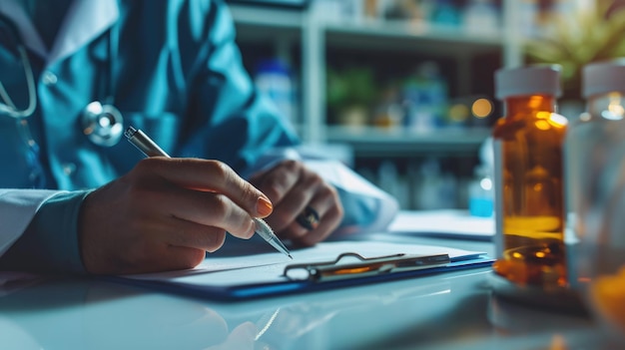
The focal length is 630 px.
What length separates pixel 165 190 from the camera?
55 centimetres

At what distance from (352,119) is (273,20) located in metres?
0.48

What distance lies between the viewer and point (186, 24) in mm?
1182

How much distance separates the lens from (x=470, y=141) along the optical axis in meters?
2.62

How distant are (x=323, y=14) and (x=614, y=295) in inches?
82.5

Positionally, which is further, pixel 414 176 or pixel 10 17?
pixel 414 176

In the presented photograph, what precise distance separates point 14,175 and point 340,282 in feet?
1.89

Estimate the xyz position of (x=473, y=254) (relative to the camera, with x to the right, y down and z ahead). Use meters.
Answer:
(0.15, 0.08, 0.60)

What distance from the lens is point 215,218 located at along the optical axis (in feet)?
1.78

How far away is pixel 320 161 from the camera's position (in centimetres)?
108

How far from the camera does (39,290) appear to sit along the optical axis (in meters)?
0.53

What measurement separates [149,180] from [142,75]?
0.55 meters

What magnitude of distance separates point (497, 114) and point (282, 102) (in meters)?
1.00

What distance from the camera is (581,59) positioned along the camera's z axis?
8.80 feet

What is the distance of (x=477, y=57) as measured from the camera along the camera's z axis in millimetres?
2863

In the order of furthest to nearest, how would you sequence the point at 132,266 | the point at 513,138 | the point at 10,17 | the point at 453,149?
the point at 453,149, the point at 10,17, the point at 132,266, the point at 513,138

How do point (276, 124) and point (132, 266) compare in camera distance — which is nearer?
point (132, 266)

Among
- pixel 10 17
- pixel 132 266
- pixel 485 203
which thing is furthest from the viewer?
pixel 485 203

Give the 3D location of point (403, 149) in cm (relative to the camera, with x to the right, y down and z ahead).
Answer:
(40, -11, 273)

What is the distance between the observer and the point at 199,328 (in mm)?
378

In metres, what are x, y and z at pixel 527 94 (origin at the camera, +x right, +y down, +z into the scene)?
(0.15, -0.06, 0.45)

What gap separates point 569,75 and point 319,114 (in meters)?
1.15

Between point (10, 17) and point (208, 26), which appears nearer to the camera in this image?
point (10, 17)
